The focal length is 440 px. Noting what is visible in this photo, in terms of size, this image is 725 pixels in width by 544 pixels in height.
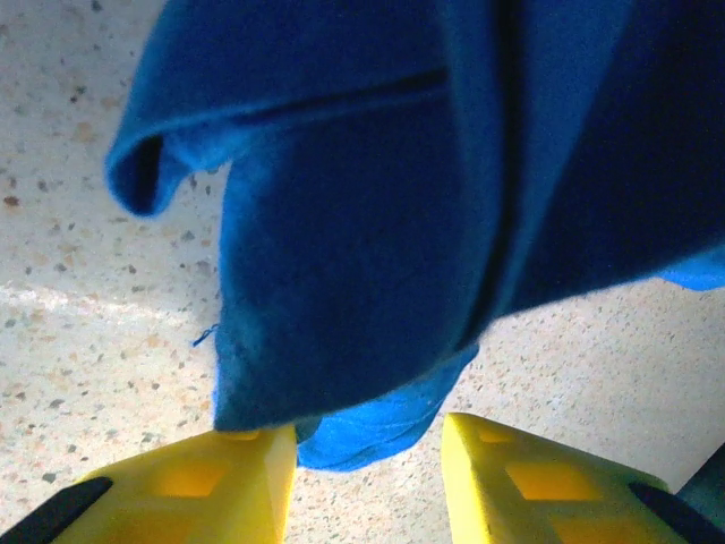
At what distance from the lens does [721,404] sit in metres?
0.45

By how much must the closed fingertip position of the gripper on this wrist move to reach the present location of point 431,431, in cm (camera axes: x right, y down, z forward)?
(3.2, 4.2, 11.8)

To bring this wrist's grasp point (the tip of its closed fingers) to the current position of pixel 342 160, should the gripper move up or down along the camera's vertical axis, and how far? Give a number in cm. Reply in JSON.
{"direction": "up", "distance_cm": 5.4}

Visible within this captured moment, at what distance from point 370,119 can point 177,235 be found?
59 millimetres

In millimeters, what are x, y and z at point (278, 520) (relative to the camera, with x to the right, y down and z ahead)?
(-15, 44, 78)

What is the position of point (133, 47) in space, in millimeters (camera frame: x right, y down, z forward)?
(-45, -44, 86)

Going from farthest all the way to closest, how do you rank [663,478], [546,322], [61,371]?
1. [663,478]
2. [546,322]
3. [61,371]

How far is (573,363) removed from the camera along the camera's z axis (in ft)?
0.80

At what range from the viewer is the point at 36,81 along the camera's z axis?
0.08 meters

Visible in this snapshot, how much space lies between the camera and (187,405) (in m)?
0.14

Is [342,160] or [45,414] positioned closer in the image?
[342,160]

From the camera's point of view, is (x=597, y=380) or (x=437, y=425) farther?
(x=597, y=380)

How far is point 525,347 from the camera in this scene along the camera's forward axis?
8.36 inches

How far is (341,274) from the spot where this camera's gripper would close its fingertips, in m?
0.04

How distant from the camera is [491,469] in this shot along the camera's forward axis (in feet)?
0.22

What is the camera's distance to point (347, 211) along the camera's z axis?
0.08m

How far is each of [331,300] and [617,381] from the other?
283mm

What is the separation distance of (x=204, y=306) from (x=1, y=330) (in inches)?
1.78

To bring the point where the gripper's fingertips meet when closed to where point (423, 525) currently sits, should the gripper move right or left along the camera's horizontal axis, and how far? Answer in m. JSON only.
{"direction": "right", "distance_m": 0.035}

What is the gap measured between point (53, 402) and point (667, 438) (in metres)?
0.50

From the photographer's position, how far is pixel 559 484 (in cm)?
7.0

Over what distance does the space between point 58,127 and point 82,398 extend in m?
0.07

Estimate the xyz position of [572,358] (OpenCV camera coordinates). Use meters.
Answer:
(0.116, 0.048, 0.242)

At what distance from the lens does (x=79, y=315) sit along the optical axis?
108 millimetres

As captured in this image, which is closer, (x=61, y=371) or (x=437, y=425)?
(x=61, y=371)

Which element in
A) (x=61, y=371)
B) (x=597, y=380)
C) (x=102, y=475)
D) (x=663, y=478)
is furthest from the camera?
(x=663, y=478)

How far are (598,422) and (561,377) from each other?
3.89 inches
